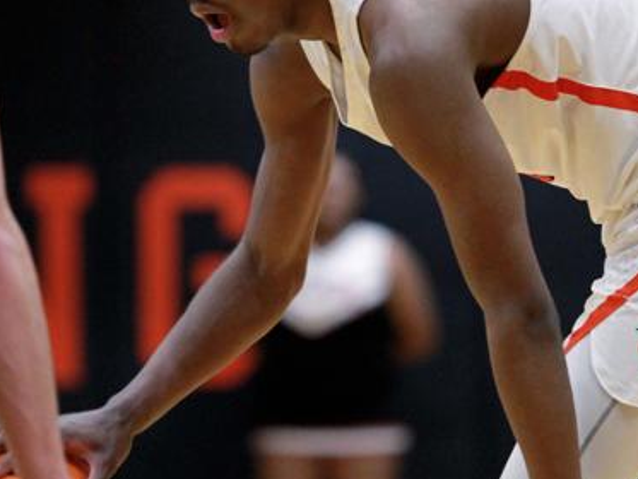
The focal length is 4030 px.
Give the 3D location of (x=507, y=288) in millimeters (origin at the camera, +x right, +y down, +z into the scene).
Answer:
(287, 74, 6155)

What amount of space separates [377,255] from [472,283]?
9903 mm

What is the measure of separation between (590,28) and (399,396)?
10443mm

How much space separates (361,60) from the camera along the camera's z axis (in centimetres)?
658

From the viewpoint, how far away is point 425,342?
1608 centimetres

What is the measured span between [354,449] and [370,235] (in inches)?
36.3

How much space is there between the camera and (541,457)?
6.24 m

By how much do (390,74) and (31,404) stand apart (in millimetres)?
1245

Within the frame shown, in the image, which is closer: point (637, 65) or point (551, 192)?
point (637, 65)

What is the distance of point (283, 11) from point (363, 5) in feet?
1.06

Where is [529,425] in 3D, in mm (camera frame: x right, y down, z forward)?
(323, 285, 6196)

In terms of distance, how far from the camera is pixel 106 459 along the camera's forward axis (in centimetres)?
718

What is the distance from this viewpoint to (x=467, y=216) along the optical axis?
6.13 meters

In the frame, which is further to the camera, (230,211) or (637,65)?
(230,211)

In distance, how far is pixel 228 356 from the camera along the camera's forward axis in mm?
7652

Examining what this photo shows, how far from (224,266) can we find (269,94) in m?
0.42

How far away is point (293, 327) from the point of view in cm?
1586

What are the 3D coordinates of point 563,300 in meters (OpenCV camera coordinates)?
(1.03, 0.26, 17.04)

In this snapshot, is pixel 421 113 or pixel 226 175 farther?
pixel 226 175

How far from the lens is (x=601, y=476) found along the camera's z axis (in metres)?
6.84

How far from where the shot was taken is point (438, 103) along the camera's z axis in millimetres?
6095
